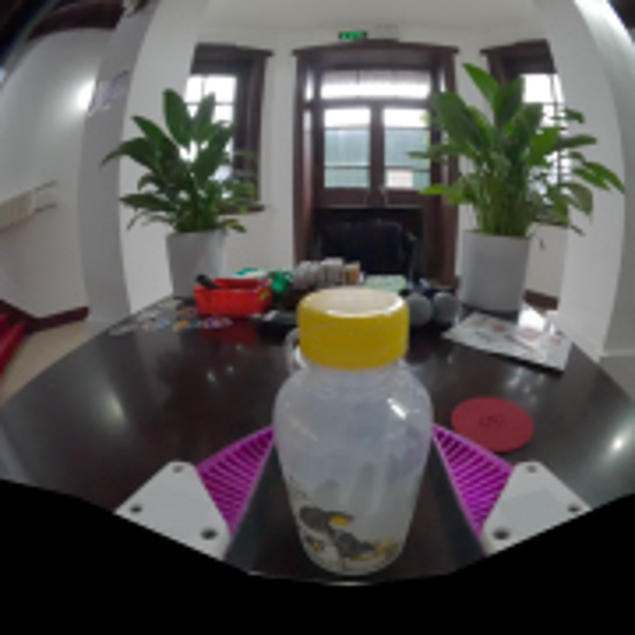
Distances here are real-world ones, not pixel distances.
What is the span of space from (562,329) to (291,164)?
3.087 meters

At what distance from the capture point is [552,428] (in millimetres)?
231

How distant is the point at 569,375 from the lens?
309 millimetres

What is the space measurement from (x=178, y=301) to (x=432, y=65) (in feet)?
12.727

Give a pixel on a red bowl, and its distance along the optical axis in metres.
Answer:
(231, 294), 0.564 metres

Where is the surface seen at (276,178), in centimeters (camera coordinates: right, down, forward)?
(-48.9, -156.5, 323.4)

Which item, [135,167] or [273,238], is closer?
[135,167]

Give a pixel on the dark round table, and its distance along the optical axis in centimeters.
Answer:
(132,389), 33.8 centimeters

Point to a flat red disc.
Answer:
(492, 425)

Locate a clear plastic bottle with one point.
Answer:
(351, 442)

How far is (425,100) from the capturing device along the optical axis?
2.840 m

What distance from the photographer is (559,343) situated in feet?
1.291

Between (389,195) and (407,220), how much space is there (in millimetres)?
2565

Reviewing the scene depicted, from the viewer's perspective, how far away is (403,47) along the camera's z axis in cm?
229.7

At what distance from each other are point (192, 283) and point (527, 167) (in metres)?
0.787

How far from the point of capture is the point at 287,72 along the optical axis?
9.019 ft

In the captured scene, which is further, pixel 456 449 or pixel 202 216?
pixel 202 216

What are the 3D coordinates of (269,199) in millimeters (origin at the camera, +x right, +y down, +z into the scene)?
(-567, -1339, 3330)

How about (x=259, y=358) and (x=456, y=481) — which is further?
(x=259, y=358)

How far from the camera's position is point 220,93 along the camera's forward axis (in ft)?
9.229

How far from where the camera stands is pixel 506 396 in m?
0.298

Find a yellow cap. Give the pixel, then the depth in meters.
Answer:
[351, 326], 0.093 meters
